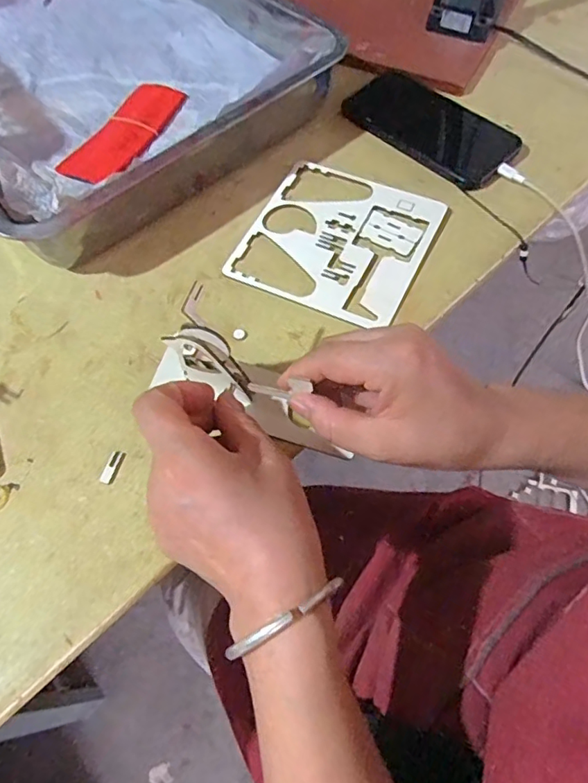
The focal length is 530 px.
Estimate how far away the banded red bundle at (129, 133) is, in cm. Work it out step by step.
Opposite edges: (77, 180), (173, 88)
Physical span ~ 12.6 cm
Span in pixels = sqrt((173 - 77)**2 + (180 - 88)**2) = 133 px
Depth = focal length * physical span / span in pixels = 530 * 12.6 / 133 = 50.2 cm
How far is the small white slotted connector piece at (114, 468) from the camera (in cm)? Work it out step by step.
Opposite edges: (120, 451), (103, 485)
Physical span ~ 2.5 cm
Span in pixels = sqrt((120 - 103)**2 + (485 - 451)**2) = 38 px
Depth = focal length * physical span / span in pixels = 530 * 2.5 / 38 = 34.9 cm
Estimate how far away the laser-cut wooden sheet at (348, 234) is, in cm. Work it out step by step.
Opposite edges: (260, 212), (418, 271)
Physical span ~ 14.0 cm
Span in pixels = sqrt((418 - 260)**2 + (271 - 212)**2) = 169 px
Depth = focal length * physical span / span in pixels = 530 * 14.0 / 169 = 43.9 cm
